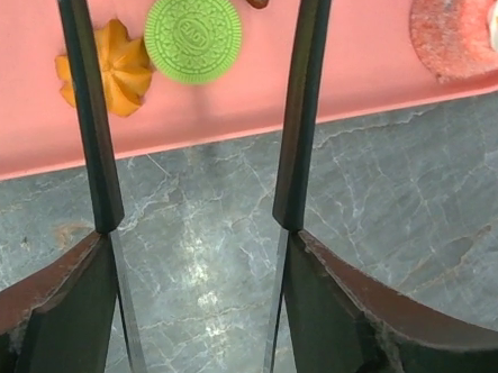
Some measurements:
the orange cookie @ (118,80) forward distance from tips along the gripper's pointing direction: 9cm
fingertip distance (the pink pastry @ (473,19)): 16cm
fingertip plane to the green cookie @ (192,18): 11cm
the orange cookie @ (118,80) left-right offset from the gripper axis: Left: 4cm
